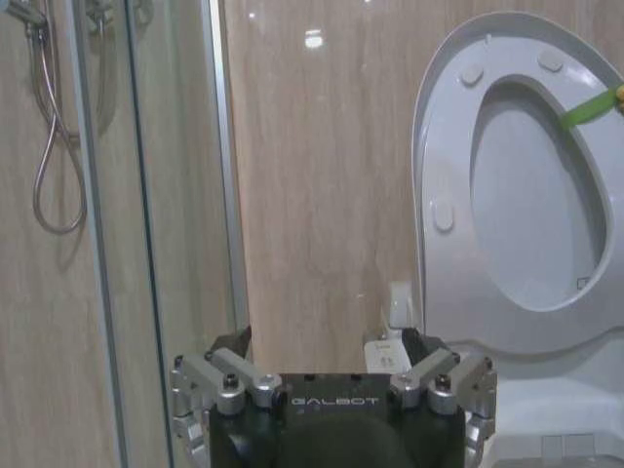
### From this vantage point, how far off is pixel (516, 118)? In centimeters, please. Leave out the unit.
56.9

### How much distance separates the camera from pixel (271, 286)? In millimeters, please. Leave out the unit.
847

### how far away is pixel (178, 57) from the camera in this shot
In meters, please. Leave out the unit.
0.661

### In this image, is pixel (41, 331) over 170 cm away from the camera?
no

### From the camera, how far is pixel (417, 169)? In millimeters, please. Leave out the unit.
542

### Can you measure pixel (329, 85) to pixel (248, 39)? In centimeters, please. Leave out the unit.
24.0

